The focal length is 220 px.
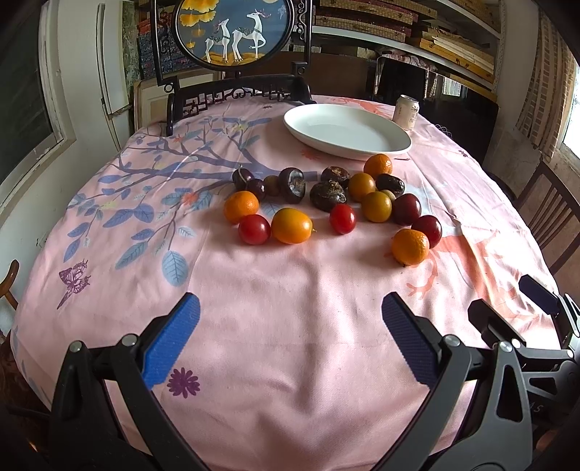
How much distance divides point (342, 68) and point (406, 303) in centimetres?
125.4

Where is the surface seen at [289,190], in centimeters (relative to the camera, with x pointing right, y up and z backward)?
(0.0, 4.6, -25.1)

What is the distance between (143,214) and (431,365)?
1.035ft

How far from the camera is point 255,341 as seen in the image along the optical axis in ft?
0.51

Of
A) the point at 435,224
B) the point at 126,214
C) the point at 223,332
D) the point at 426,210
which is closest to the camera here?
the point at 223,332

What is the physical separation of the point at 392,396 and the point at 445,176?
387 millimetres

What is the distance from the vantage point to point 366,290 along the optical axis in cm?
19.1

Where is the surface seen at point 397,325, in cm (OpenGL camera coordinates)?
(5.1, -4.6, -9.0)

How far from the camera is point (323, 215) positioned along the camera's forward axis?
0.26 metres

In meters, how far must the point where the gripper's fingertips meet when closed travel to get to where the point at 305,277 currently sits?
0.07

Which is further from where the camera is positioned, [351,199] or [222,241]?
[351,199]

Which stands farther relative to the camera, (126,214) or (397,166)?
(397,166)

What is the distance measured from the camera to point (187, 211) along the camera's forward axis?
249 mm

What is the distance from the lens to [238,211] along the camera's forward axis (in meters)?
0.22

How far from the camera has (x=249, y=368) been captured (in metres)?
0.14

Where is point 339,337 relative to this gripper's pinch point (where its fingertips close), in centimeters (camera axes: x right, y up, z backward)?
(3.9, -5.1, -2.9)

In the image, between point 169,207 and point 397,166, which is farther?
point 397,166

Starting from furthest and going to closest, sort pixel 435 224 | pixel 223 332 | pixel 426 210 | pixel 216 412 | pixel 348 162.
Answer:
pixel 348 162 > pixel 426 210 > pixel 435 224 > pixel 223 332 > pixel 216 412

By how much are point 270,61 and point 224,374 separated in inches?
52.62

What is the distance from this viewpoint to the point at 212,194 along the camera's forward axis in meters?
0.27

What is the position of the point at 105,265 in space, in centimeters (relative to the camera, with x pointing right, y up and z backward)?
(-21.1, -4.0, -18.7)

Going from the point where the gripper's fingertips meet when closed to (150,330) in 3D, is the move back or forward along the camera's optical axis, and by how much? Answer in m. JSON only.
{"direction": "back", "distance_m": 0.059}

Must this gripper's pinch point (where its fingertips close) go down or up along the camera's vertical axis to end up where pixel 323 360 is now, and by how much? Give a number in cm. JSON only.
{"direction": "down", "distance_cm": 6.4}

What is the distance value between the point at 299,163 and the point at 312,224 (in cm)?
14.2

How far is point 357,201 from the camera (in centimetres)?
27.5

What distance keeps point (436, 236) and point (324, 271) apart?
13.1 centimetres

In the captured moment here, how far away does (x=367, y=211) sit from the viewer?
0.802 feet
